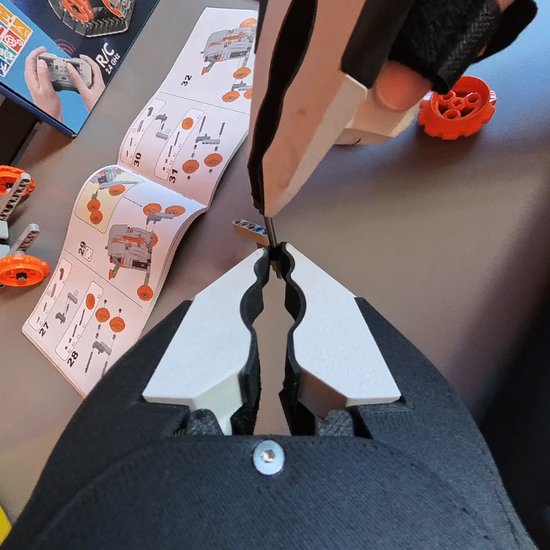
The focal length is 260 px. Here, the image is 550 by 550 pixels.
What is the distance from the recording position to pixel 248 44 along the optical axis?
0.236 meters

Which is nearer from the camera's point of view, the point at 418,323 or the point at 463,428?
the point at 463,428

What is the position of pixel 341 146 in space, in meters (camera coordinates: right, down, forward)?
(0.048, -0.092, 0.188)

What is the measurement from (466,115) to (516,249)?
3.29 inches

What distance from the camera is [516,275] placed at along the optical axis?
0.140 meters

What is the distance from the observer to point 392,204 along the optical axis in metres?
0.169

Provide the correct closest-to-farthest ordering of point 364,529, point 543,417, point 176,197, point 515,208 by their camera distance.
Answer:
point 364,529, point 543,417, point 515,208, point 176,197

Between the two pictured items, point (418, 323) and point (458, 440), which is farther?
point (418, 323)

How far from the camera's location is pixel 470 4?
0.251 feet

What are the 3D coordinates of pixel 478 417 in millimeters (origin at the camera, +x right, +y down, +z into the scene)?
(103, 72, 134)

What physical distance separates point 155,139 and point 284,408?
0.817 feet

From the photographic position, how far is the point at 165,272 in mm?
207

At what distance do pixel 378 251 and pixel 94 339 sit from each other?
0.235m

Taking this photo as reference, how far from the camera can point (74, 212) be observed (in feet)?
0.808

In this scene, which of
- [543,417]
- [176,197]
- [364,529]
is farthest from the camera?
[176,197]

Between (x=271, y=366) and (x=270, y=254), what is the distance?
80 millimetres

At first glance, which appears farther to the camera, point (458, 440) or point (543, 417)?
point (543, 417)

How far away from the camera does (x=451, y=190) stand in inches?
6.25

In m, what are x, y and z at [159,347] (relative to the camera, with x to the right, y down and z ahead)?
(-0.033, 0.021, 0.078)

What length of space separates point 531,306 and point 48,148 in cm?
46.1

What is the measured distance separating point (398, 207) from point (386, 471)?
154 mm

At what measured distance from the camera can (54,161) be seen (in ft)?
0.983

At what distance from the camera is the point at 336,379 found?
6.8cm
